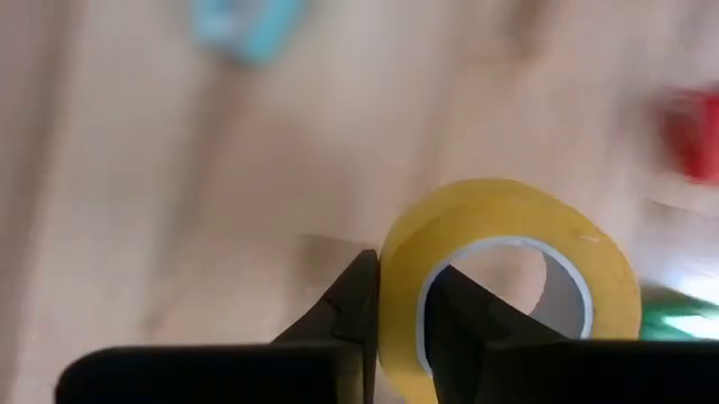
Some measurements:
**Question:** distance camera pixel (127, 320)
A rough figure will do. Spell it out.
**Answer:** one hundred thirty-five millimetres

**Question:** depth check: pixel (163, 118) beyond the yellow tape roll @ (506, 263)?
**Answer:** no

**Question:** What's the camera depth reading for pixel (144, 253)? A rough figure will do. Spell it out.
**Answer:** one hundred thirty-three millimetres

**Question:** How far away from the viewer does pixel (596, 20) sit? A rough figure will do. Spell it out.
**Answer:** one hundred forty-eight millimetres

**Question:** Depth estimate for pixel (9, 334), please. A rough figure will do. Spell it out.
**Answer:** one hundred thirty millimetres

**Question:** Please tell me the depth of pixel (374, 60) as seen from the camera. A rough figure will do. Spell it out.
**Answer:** one hundred thirty-eight millimetres

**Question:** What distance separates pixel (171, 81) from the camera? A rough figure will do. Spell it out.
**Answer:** one hundred twenty-nine millimetres

